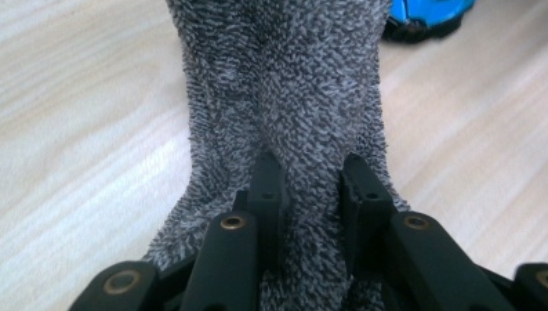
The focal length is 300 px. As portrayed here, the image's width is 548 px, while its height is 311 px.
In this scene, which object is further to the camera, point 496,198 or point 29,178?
point 496,198

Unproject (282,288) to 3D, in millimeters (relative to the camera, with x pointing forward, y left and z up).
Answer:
(78, -2, -35)

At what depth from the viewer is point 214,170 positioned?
96 millimetres

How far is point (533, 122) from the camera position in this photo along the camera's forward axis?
0.492ft

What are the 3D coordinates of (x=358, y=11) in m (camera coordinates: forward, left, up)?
(0.076, -0.021, 0.036)

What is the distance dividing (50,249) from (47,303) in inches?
0.72

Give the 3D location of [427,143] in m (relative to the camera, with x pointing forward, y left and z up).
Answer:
(0.139, -0.072, 0.006)

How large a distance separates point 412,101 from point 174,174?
4.47 inches

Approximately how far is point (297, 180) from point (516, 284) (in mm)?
49

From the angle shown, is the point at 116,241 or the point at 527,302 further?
the point at 116,241

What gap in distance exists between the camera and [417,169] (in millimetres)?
136

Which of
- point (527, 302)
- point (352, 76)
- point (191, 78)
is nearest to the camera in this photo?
point (527, 302)

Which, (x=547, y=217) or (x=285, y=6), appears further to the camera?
(x=547, y=217)

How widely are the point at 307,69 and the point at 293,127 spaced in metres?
0.015

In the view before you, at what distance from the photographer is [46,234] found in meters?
0.110

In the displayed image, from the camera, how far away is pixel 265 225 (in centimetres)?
7.0

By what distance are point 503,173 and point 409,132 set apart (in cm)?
5.1

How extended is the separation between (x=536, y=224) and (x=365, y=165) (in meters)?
0.119

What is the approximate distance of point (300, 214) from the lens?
3.04 inches

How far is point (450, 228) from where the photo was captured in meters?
0.132

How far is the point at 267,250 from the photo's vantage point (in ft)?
0.236

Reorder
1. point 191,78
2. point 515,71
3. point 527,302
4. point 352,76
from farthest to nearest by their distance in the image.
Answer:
point 515,71 → point 191,78 → point 352,76 → point 527,302

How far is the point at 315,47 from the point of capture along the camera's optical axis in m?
0.076
